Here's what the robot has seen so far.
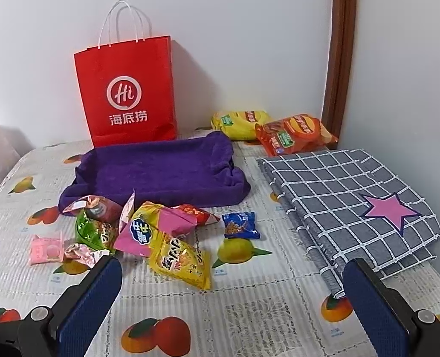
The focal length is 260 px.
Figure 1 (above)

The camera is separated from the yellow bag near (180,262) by 31cm.
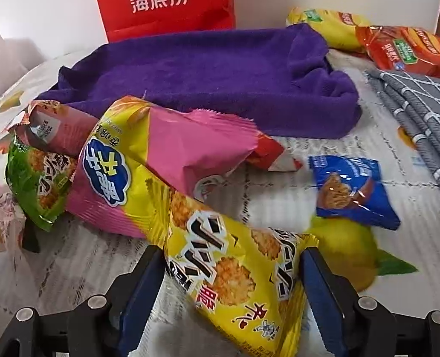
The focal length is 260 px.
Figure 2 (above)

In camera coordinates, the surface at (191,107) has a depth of 20cm.
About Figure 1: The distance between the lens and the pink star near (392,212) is 38cm.
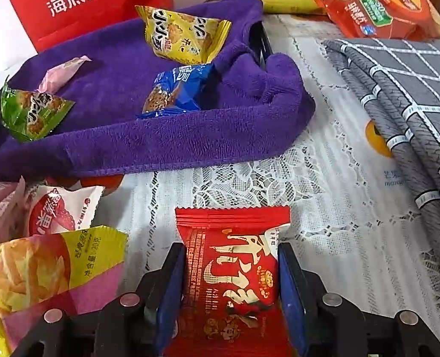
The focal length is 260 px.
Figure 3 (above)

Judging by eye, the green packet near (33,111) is 19cm from the camera.
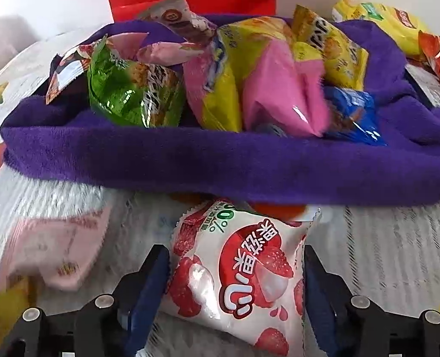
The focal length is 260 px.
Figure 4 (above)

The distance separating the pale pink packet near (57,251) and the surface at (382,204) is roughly 18cm.
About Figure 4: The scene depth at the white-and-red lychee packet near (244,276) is 10cm.
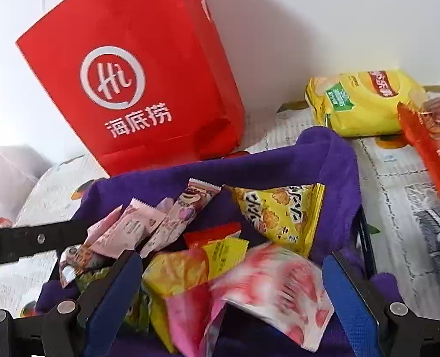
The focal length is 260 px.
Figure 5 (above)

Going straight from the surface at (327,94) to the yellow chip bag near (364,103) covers 5cm.
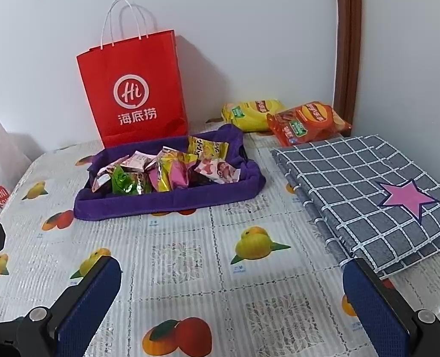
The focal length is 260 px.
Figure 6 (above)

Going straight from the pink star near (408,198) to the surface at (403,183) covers 5cm.
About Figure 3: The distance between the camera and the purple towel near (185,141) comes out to 14cm.
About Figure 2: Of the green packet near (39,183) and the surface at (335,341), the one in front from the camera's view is the surface at (335,341).
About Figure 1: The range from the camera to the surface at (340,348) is 23cm.
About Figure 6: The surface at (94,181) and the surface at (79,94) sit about 34cm from each other.
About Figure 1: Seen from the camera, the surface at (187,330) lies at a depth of 27cm.
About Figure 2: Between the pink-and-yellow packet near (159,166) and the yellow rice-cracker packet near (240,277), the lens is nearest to the yellow rice-cracker packet.
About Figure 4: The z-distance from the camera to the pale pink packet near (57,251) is 11cm.
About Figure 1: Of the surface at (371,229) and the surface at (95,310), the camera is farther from the surface at (371,229).
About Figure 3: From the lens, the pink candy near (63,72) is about 24cm away.
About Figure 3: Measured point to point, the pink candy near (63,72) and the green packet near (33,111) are 8cm apart.
